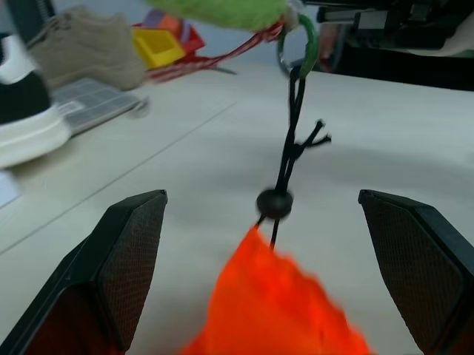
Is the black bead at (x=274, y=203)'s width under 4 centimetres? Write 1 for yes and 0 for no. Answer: 1
